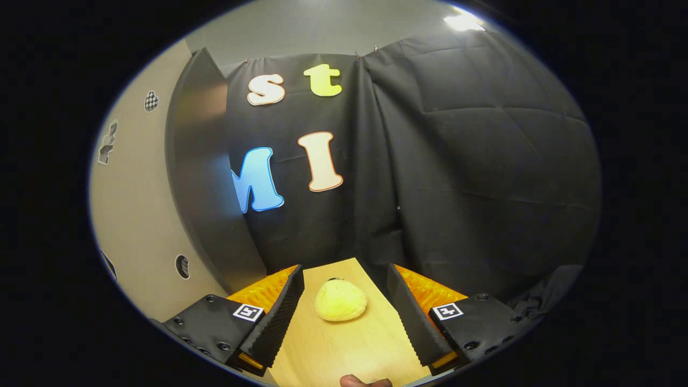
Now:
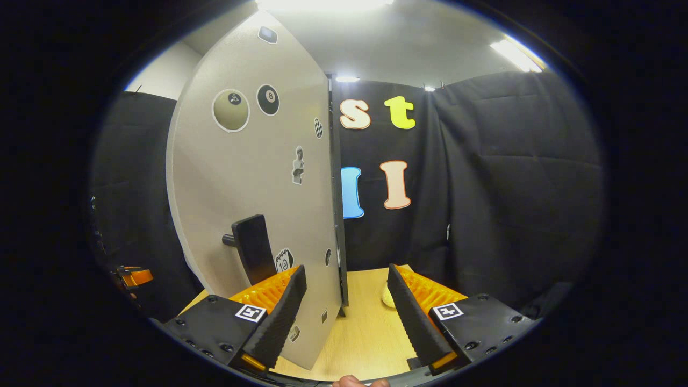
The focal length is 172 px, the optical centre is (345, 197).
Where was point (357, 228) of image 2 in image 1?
[280, 221]
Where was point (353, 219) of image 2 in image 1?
[272, 210]
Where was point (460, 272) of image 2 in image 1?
[424, 261]
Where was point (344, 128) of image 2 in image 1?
[252, 105]
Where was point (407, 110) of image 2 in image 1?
[332, 77]
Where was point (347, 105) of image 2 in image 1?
[258, 81]
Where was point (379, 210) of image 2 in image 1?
[304, 195]
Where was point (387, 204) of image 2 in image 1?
[312, 186]
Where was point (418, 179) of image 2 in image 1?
[351, 151]
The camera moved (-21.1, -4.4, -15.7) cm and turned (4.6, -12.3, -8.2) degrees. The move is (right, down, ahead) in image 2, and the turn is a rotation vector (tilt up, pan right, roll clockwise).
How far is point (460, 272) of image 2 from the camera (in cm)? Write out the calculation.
Match in image 1: (424, 261)
Lens distortion: too large to triangulate
Depth by eye ≈ 73.6 cm
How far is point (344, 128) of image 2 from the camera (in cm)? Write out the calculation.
Match in image 1: (252, 105)
Lens distortion: too large to triangulate
Depth by eye ≈ 87.4 cm
